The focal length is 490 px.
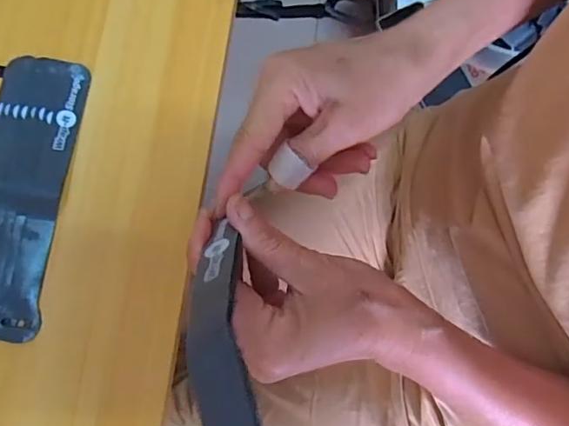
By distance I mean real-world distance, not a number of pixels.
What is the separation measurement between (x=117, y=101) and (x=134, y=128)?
0.084 feet

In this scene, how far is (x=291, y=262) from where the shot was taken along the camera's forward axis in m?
0.233

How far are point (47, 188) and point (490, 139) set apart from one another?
0.300m

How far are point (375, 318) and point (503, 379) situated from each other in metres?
0.082

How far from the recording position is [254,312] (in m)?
0.220

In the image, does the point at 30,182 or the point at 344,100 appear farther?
the point at 30,182

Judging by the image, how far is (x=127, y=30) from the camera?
0.381 m

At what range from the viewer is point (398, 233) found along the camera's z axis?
428 millimetres

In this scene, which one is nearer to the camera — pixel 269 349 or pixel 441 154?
pixel 269 349

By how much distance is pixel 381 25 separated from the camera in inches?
29.39

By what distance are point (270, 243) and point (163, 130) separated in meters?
0.167

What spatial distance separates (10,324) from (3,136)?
135 millimetres

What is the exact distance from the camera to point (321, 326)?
22.6 cm

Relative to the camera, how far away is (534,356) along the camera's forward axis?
30.9cm

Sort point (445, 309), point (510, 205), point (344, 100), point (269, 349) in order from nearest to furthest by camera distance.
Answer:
point (269, 349), point (344, 100), point (510, 205), point (445, 309)

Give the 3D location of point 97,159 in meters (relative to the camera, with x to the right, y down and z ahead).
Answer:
(-0.133, -0.038, 0.351)

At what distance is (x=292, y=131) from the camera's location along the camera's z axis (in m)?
0.268

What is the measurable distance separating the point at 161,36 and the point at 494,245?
0.923 ft

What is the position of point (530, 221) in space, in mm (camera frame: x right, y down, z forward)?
(141, 5, 286)

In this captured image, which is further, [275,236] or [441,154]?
[441,154]

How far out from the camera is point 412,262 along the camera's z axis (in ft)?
1.303

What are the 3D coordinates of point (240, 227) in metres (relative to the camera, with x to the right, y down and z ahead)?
(-0.021, 0.007, 0.230)

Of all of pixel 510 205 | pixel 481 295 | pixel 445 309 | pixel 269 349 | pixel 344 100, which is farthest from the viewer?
pixel 445 309
